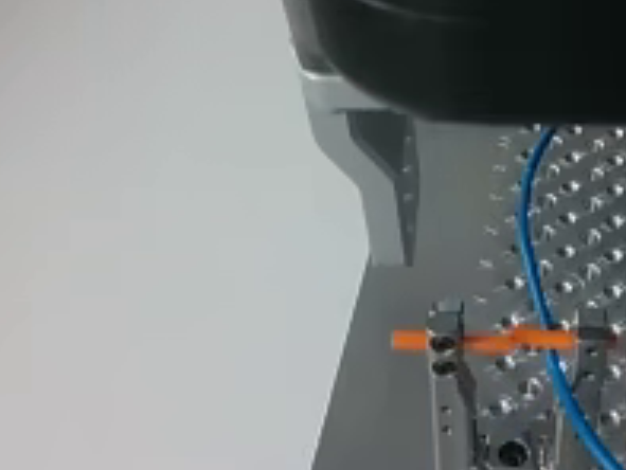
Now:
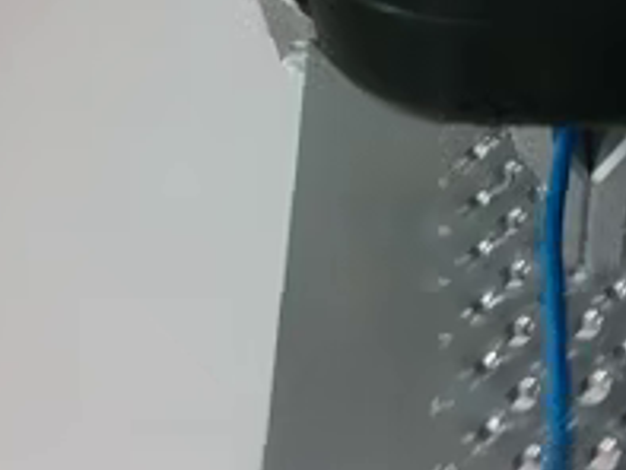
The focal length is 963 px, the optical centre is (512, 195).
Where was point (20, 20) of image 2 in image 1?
[182, 57]
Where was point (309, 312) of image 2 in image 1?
[378, 304]
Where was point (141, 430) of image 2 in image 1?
[230, 373]
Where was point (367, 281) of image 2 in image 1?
[424, 290]
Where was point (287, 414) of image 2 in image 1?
[350, 372]
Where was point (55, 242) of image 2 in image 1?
[185, 227]
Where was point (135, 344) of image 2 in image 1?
[235, 311]
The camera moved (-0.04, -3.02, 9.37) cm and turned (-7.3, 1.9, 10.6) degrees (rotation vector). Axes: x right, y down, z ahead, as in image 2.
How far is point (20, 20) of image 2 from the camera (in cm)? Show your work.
Same point in image 1: (182, 57)
Lens distortion: small
With the camera's turn undone = (182, 57) rotated by (7.3, -1.9, -10.6) degrees = (106, -4)
Disparity in x = 106 - 20 = 86 px
Pixels from centre = 106 - 512 = -406 px
Depth = (focal length · move right - pixels from centre · move ahead) / disparity = (963 · (-0.04) - (-406) · 9.37) / 86 = (-38.52 - (-3804.22)) / 86 = 3765.7 / 86 = 43.8 cm
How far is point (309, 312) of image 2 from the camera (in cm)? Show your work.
Same point in image 1: (378, 304)
Lens distortion: small
With the camera's turn undone = (378, 304) rotated by (7.3, -1.9, -10.6) degrees = (358, 207)
Disparity in y = 207 - 312 = -105 px
Pixels from centre = 207 - 195 = 12 px
Depth = (focal length · move down - pixels from centre · move ahead) / disparity = (963 · (-3.02) - 12 · 9.37) / (-105) = (-2908.26 - 112.44) / (-105) = -3020.7 / (-105) = 28.8 cm
